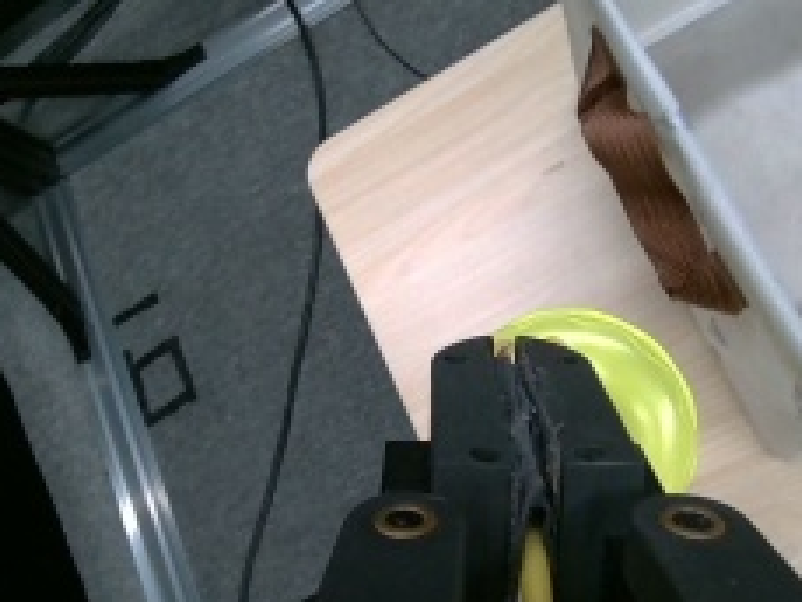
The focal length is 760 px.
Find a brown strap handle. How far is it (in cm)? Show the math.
Pixel: (691, 271)
Edge pixels: (585, 73), (711, 307)
Size in pixels = sqrt((711 - 585)^2 + (307 - 73)^2) = 266 px
Real size ≈ 11.0 cm
Depth = focal length * real size / size in pixels = 760 * 11.0 / 266 = 31.4 cm
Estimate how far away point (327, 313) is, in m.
1.225
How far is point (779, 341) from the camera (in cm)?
26.7
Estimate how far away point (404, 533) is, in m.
0.074
